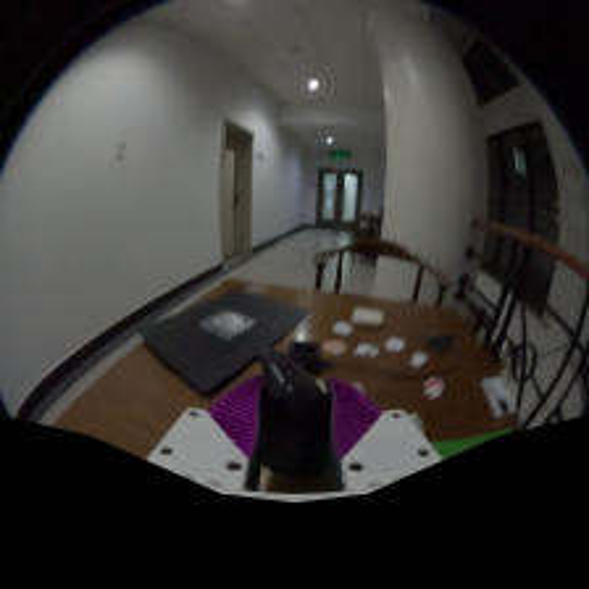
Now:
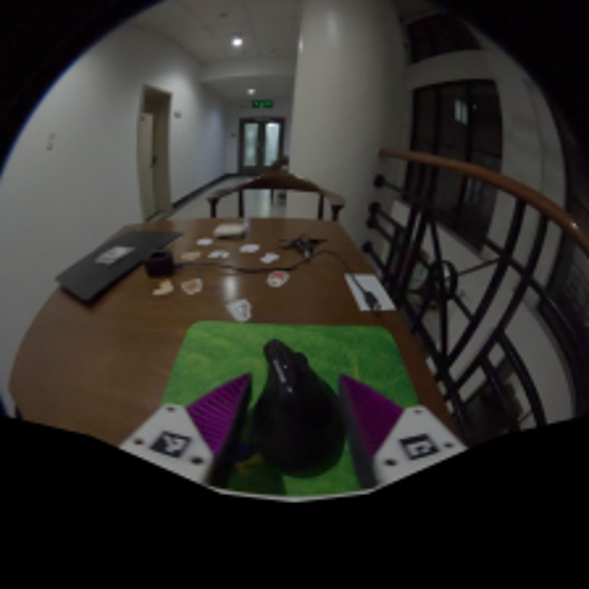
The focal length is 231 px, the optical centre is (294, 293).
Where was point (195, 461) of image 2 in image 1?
on the gripper
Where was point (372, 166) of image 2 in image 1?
[464, 238]
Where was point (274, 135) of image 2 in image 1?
[353, 189]
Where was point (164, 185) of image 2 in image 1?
[245, 228]
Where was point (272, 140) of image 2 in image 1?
[350, 194]
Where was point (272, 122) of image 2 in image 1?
[350, 174]
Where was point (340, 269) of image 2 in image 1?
[475, 373]
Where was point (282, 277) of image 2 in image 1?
[439, 385]
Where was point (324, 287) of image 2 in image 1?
[471, 396]
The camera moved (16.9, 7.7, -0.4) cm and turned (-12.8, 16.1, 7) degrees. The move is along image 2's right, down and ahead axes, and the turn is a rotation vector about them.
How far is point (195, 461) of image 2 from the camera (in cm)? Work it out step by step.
In image 1: it moves with the camera, so can't triangulate
Depth ≈ 6.8 cm
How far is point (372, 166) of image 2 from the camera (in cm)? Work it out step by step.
In image 1: (464, 238)
Lens distortion: too large to triangulate
Depth ≈ 122.4 cm
